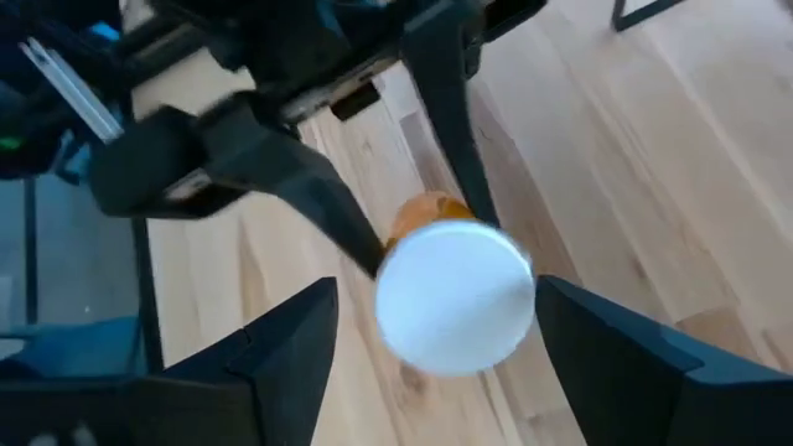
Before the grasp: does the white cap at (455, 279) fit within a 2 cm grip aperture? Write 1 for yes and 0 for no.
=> 0
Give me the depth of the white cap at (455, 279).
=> Maybe 10.2 cm.
